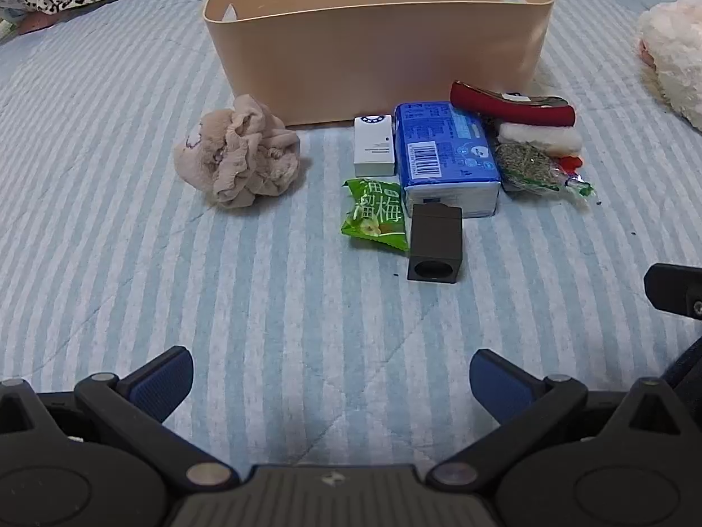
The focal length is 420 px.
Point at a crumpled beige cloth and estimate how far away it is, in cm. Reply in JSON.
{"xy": [235, 159], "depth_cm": 27.4}
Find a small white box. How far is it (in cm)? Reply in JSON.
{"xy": [374, 144], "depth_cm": 32.6}
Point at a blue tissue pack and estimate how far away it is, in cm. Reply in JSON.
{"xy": [447, 159], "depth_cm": 27.9}
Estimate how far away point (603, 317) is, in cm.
24.1
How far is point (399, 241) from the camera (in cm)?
27.6
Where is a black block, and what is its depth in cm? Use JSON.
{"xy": [437, 243], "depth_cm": 25.3}
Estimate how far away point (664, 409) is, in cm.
6.6
